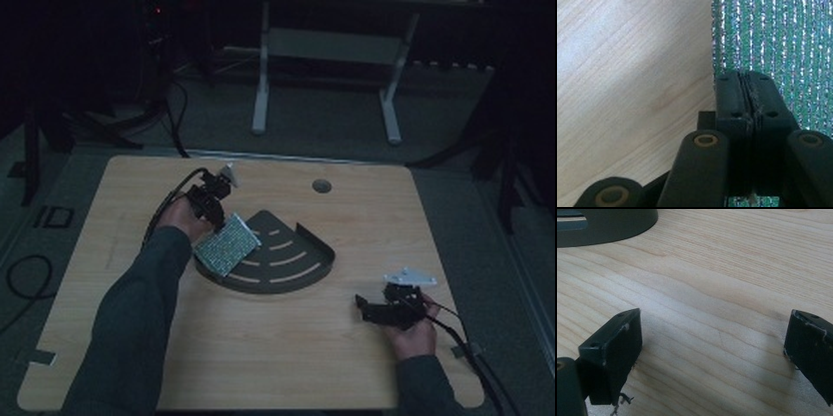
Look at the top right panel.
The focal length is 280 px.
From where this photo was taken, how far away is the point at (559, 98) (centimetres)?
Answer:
approx. 16.8 centimetres
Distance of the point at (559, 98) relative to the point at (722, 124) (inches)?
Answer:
approx. 4.8 inches
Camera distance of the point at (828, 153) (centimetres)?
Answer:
approx. 6.7 centimetres
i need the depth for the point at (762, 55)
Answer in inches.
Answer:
approx. 5.1 inches
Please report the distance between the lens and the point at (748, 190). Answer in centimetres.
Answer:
approx. 8.5 centimetres
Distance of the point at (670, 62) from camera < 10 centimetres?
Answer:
nope
